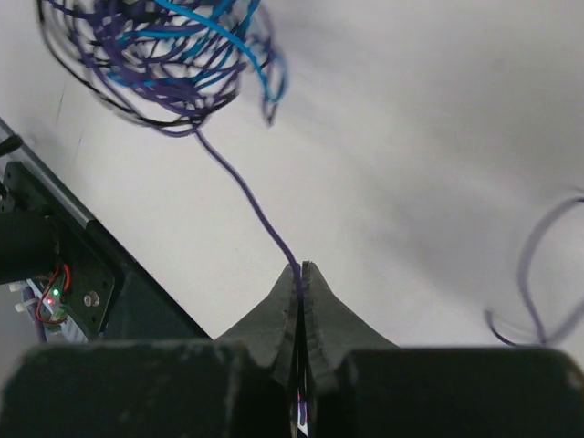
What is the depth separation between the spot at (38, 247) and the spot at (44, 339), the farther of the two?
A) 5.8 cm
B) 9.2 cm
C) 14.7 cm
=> A) 5.8 cm
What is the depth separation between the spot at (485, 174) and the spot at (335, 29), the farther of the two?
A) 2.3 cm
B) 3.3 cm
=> B) 3.3 cm
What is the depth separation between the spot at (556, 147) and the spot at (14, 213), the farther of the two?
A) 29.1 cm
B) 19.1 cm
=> B) 19.1 cm
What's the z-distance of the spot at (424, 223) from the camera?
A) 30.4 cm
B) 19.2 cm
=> B) 19.2 cm
